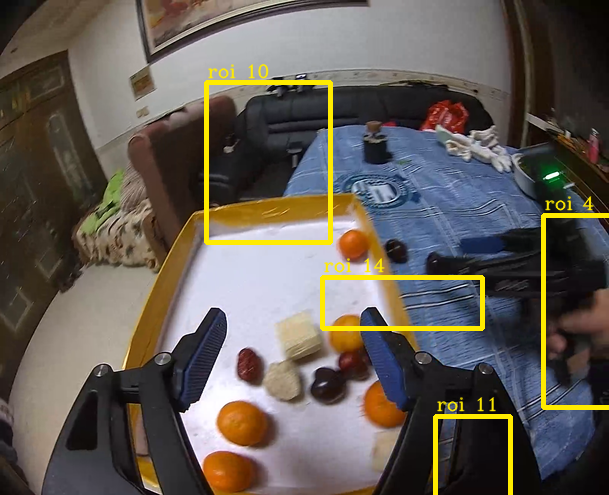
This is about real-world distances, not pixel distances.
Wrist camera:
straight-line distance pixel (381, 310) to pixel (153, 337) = 22.6 cm
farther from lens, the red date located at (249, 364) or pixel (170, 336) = pixel (170, 336)
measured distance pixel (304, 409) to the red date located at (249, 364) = 5.7 cm
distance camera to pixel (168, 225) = 124.5 cm
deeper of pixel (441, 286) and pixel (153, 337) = pixel (441, 286)
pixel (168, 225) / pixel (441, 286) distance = 137.6 cm
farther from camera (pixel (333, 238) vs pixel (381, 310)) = pixel (333, 238)
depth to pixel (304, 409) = 15.1 cm
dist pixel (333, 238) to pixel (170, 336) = 22.6 cm
